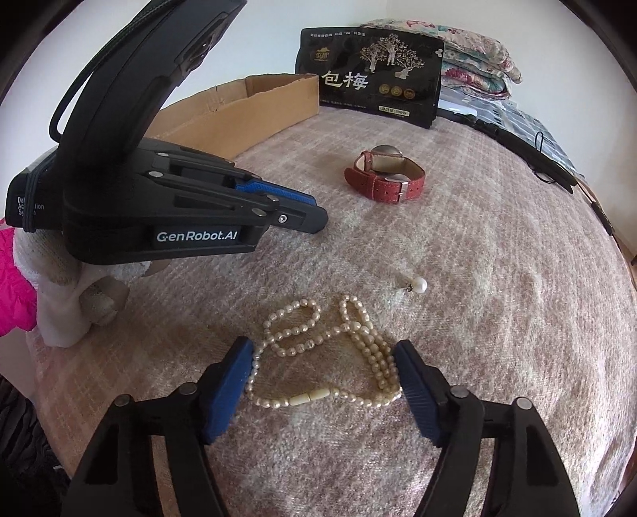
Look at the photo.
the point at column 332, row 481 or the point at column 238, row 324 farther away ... the point at column 238, row 324
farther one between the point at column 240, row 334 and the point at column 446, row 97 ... the point at column 446, row 97
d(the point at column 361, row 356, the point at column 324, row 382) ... 2.2 centimeters
